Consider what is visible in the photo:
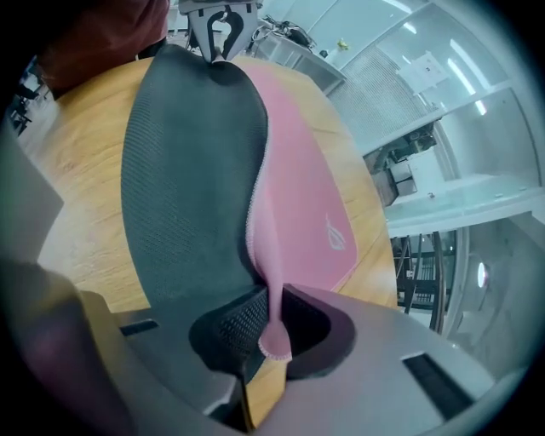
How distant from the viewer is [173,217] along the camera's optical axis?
0.095 metres

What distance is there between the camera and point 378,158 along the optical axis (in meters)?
3.146

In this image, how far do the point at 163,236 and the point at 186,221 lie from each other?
2.5 cm

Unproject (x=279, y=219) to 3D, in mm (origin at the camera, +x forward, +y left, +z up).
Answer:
(132, -5, 1)

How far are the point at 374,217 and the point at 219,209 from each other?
1.217 feet

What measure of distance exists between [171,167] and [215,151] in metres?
0.045

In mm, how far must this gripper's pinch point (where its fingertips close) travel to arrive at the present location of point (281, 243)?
39

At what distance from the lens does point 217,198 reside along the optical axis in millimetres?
109

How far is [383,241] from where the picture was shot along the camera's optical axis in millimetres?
311

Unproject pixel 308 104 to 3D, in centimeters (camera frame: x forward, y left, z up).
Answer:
(26.3, -8.9, 30.2)

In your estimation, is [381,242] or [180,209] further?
[381,242]

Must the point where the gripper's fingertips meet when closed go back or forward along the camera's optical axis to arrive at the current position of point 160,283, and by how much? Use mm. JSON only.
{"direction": "back", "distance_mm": 26}

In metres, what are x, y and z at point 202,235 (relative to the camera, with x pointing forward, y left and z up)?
(0.101, 0.062, -0.013)

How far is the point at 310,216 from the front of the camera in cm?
14.6

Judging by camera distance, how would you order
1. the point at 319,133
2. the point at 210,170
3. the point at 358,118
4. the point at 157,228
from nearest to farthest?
the point at 157,228, the point at 210,170, the point at 319,133, the point at 358,118

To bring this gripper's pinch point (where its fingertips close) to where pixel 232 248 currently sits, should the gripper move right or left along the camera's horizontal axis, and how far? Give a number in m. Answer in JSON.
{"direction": "left", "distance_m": 0.030}

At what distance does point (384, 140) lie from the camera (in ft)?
3.497

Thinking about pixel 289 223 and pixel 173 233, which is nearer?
pixel 173 233

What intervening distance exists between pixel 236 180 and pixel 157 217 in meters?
0.079

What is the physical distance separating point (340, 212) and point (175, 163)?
0.248 m

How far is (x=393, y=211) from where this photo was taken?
1626 millimetres

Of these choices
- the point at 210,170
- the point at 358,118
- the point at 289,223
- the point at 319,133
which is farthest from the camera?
the point at 358,118

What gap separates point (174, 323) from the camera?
0.259ft

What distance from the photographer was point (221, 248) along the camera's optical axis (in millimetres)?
105

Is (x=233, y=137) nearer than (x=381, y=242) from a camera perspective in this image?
Yes

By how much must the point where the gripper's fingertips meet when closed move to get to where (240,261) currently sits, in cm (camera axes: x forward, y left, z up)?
(0.1, 2.3, 1.7)

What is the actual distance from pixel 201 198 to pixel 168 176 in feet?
0.134
